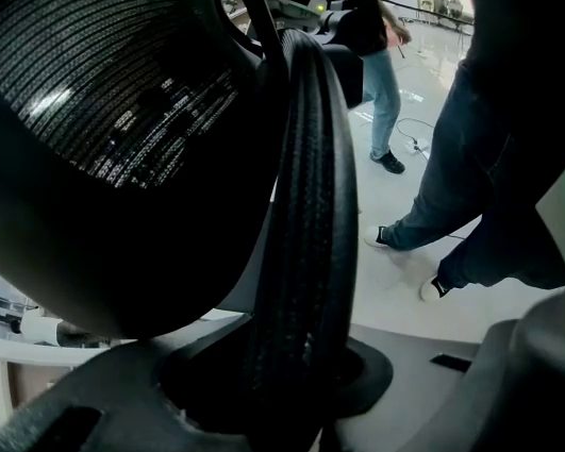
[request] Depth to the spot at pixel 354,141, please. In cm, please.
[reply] 127.6 centimetres
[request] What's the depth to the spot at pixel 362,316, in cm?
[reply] 77.8 centimetres
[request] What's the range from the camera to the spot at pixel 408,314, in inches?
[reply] 27.3 inches
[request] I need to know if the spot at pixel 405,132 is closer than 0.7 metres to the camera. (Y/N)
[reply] N
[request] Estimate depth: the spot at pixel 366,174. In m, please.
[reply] 1.121 metres
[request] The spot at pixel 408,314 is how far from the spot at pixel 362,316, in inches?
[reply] 10.3 inches
